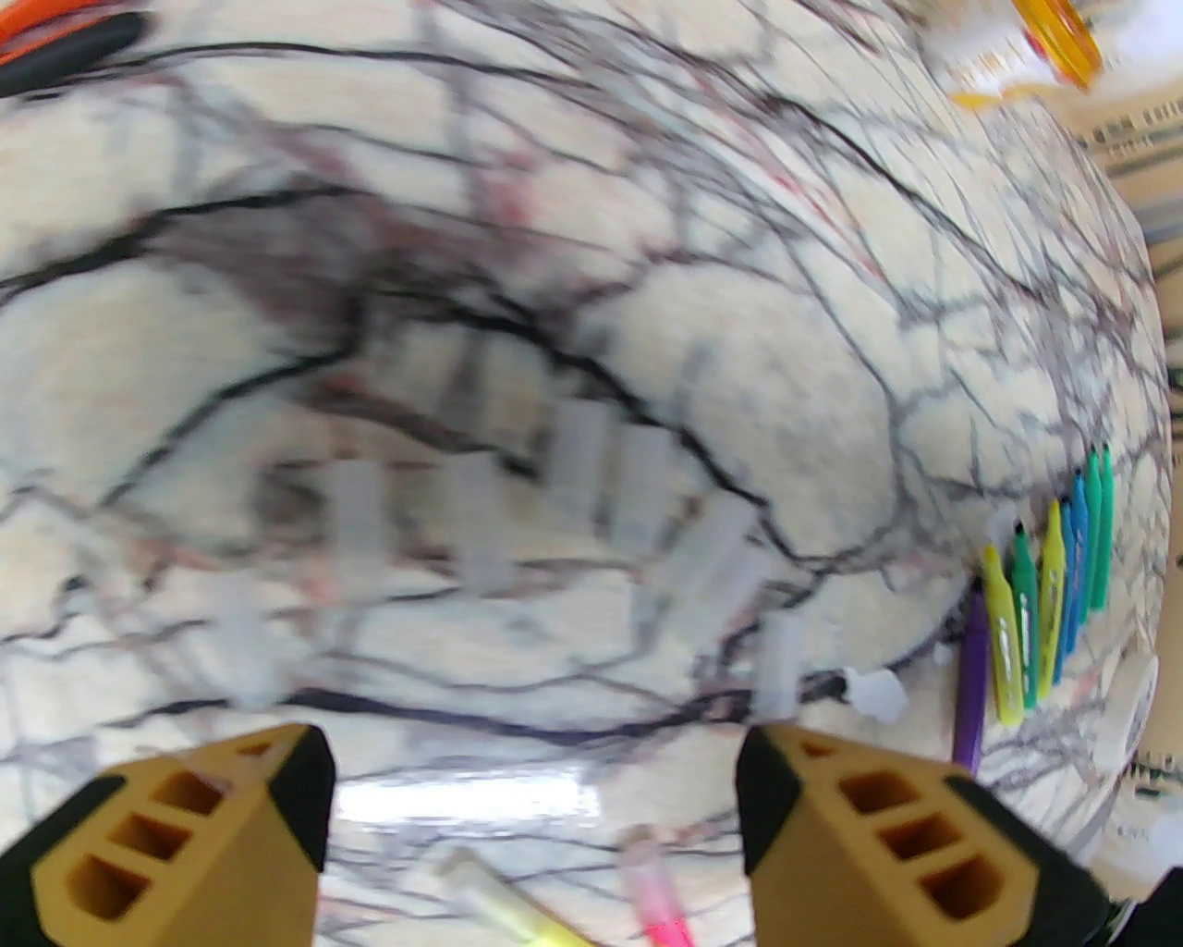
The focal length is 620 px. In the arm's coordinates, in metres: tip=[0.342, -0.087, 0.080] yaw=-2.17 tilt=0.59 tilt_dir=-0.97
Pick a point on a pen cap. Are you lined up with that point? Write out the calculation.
Pen cap: at (647, 879)
Spot straight below the gripper: (442, 641)
Gap right in the image: about 0.068 m
Gap up in the image: about -0.100 m
Image right, in the arm's axes = (cos(yaw), sin(yaw)) = (cos(-2.17), sin(-2.17)) = (-0.564, -0.826)
Image up, in the arm's axes = (-sin(yaw), cos(yaw)) = (0.826, -0.564)
Move = gap right * image right + gap up * image up = 0.068 * (-0.564, -0.826) + (-0.100) * (0.826, -0.564) = (-0.121, 0.000) m
New position = tip + move = (0.342, -0.087) + (-0.121, 0.000) = (0.221, -0.087) m
Distance to move = sqrt((-0.121)^2 + 0.000^2) = 0.121 m
Lined up (within 0.02 m)? 0.121 >= 0.02, so no
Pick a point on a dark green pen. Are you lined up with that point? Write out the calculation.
Dark green pen: at (1024, 580)
Spot straight below the gripper: (442, 641)
Gap right in the image: about 0.281 m
Gap up in the image: about -0.009 m (as if seen from straight overhead; perspective puts the point's pixel above the landing spot)
Image right, in the arm's axes = (cos(yaw), sin(yaw)) = (cos(-2.17), sin(-2.17)) = (-0.564, -0.826)
Image up, in the arm's axes = (-sin(yaw), cos(yaw)) = (0.826, -0.564)
Move = gap right * image right + gap up * image up = 0.281 * (-0.564, -0.826) + (-0.009) * (0.826, -0.564) = (-0.166, -0.227) m
New position = tip + move = (0.342, -0.087) + (-0.166, -0.227) = (0.176, -0.314) m
Distance to move = sqrt((-0.166)^2 + (-0.227)^2) = 0.281 m
Lined up (within 0.02 m)? 0.281 >= 0.02, so no
